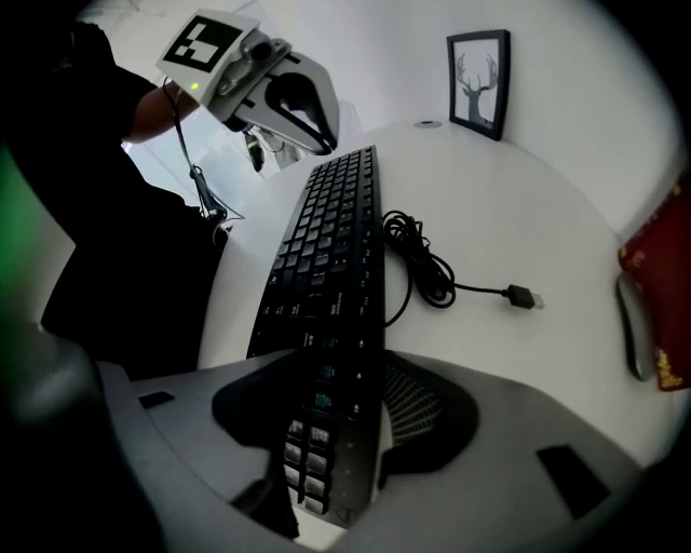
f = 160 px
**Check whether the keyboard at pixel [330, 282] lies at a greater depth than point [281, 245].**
no

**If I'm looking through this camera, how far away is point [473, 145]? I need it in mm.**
It's about 194 mm away.

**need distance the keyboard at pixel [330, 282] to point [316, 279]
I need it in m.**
I get 0.013 m.

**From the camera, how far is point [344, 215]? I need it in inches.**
The depth is 5.9 in.

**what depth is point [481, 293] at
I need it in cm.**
Point [481, 293] sits about 10.3 cm away.

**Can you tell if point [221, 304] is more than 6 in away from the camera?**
yes

